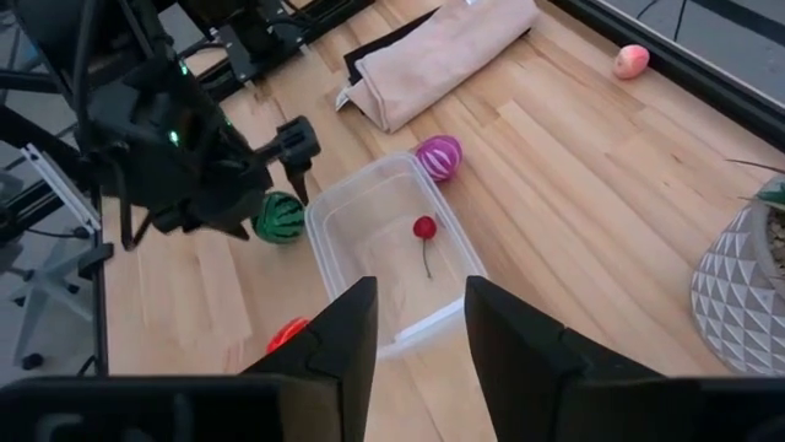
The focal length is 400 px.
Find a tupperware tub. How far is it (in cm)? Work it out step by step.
Position in the image: (361, 215)
Opposite edges: (346, 179), (436, 332)
Span in the image = √((436 - 346)² + (332 - 179)²) = 178 px
Physical span ≈ 16.9 cm
Depth = focal length · physical span / span in the image = 400 · 16.9 / 178 = 38.0 cm
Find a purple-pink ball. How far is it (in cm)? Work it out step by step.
Position in the image: (439, 154)
Opposite edges: (430, 138), (454, 174)
Span in the image = √((454 - 430)² + (174 - 138)²) = 43 px
Physical span ≈ 4.6 cm
Depth = focal length · physical span / span in the image = 400 · 4.6 / 43 = 42.8 cm
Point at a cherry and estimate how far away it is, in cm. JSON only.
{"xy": [423, 228], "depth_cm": 41.1}
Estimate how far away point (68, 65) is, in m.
0.259
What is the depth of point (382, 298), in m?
0.406
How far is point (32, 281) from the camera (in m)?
1.574
